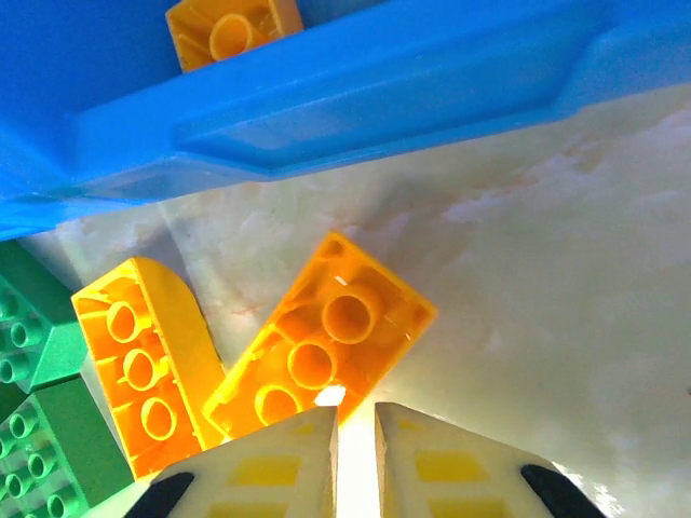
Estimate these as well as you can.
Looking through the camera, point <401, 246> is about 5 inches away.
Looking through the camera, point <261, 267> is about 5 inches away.
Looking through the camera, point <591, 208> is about 4 inches away.
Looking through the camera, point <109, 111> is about 3 inches away.
